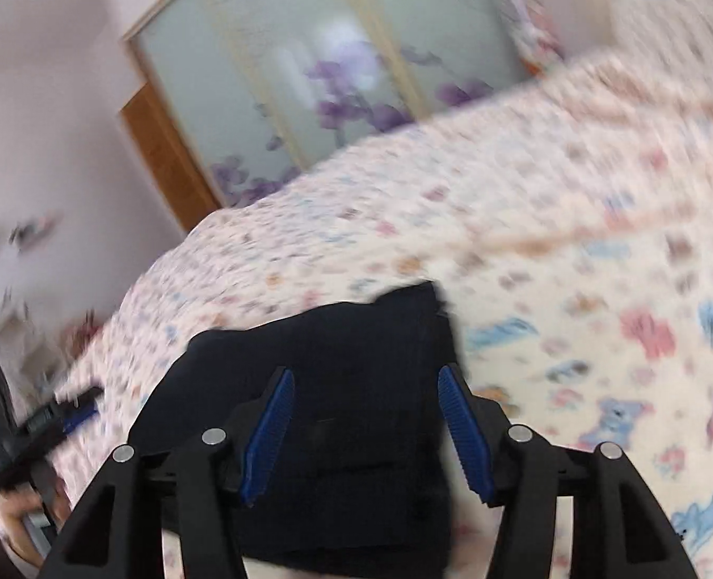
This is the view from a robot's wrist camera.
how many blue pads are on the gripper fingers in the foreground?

two

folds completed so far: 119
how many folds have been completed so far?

119 folds

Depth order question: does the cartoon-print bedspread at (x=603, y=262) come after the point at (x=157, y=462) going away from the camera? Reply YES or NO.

YES

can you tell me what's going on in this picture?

a gripper with blue-padded fingers is held over a dark piece of folded cloth on a bed with a colorful cartoon print, with glass panels with purple flowers in the background.

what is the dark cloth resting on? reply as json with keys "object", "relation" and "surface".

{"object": "dark cloth", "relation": "on", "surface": "bed with a printed cover"}

